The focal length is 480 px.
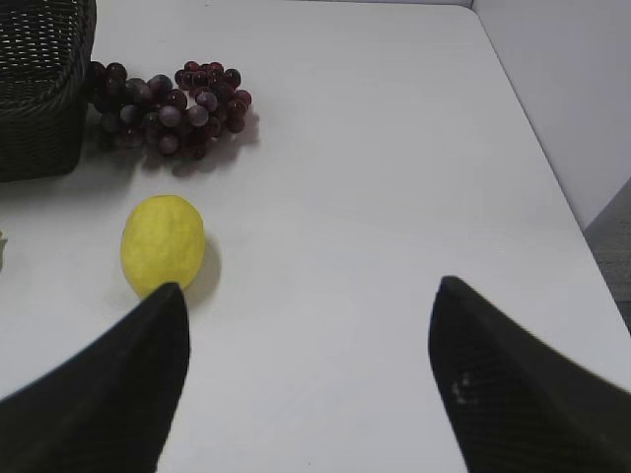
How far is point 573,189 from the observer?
0.463 metres

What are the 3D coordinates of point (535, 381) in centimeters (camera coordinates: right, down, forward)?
(3.5, 2.6, 7.7)

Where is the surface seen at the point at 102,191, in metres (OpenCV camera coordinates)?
(-0.200, -0.025, 0.451)

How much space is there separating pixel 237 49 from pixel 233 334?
376 millimetres

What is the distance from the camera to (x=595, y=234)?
448 millimetres

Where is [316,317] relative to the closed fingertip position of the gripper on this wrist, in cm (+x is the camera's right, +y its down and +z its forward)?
(0.1, 5.2, 25.6)

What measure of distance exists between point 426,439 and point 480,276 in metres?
0.142

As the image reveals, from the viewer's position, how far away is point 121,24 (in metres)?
0.614

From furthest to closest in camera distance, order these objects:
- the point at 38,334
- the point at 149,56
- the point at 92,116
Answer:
the point at 149,56 → the point at 92,116 → the point at 38,334

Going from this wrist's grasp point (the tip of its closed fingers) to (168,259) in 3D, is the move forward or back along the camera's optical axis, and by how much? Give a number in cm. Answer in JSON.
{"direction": "forward", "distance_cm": 22.7}

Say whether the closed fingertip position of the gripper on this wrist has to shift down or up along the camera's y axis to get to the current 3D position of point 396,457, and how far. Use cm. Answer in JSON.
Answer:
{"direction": "down", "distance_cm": 13.0}

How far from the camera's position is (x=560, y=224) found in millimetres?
445

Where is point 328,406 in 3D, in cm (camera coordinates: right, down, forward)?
(0.8, 13.0, 33.7)

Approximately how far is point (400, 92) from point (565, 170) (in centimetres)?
19.6

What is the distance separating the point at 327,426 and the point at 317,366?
42 mm

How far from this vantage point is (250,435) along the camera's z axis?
32.5cm

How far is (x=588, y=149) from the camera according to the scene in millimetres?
445

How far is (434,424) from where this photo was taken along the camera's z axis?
0.332m

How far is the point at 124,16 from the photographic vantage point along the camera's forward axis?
0.625m

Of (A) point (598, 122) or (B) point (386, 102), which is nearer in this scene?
(A) point (598, 122)

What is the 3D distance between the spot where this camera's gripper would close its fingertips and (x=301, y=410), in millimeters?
239

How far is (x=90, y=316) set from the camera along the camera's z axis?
375 millimetres

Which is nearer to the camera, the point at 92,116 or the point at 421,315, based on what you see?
the point at 421,315

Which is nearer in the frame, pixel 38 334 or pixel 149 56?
pixel 38 334

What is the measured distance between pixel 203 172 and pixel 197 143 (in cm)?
3.0

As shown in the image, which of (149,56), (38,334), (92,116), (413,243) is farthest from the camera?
(149,56)

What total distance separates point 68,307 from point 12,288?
5.3cm
